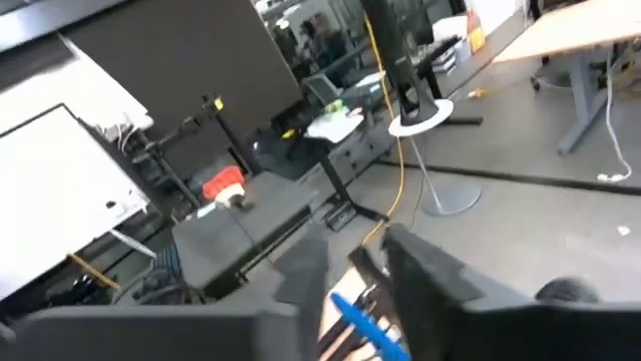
**Question:** From the viewpoint of this shot, is the surface at <102, 179> under 1 m away?
A. No
B. Yes
**Answer:** A

**Question:** Is it the surface at <187, 256> or the surface at <107, 223> that's farther from the camera?
A. the surface at <187, 256>
B. the surface at <107, 223>
**Answer:** B

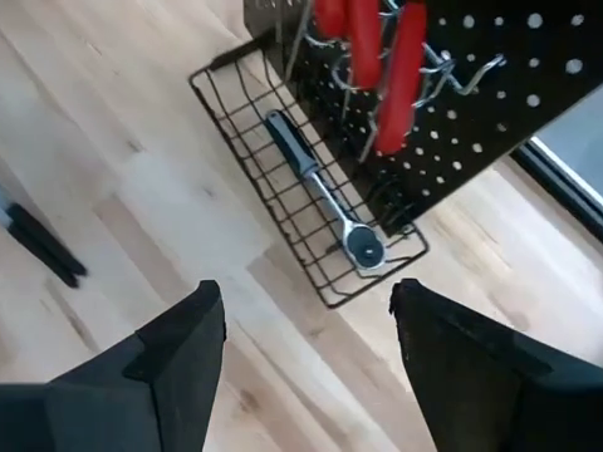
**Question:** From the viewpoint of this shot, is the surface at <284, 383> under 0.2 m away?
A. No
B. Yes
**Answer:** A

**Question:** Is it the surface at <511, 54> or the surface at <476, 408> that's farther from the camera?
A. the surface at <476, 408>
B. the surface at <511, 54>
**Answer:** B

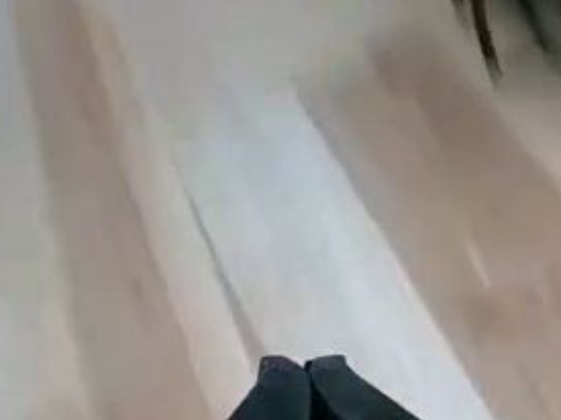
**Question:** From the viewpoint of this shot, is the surface at <119, 62> under 0.53 m away?
A. Yes
B. No
**Answer:** A

**Question:** Is it the surface at <486, 294> or the surface at <125, 160> that's farther from the camera?
A. the surface at <125, 160>
B. the surface at <486, 294>
**Answer:** A

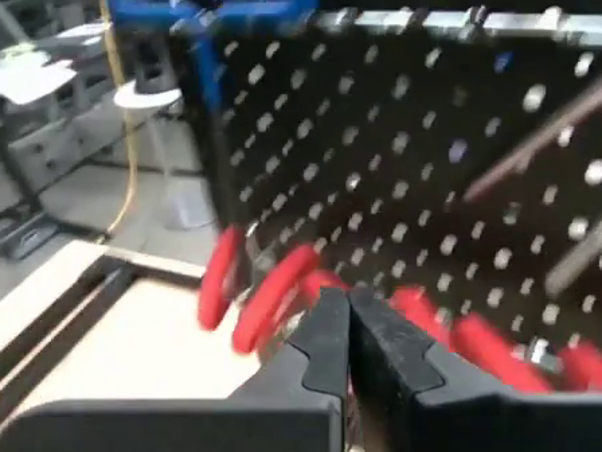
**Question:** From the viewpoint of this shot, is the surface at <253, 287> under 0.4 m away?
A. Yes
B. No
**Answer:** A

**Question:** Is it the surface at <176, 193> or the surface at <182, 53> that's farther from the camera?
A. the surface at <182, 53>
B. the surface at <176, 193>
**Answer:** B

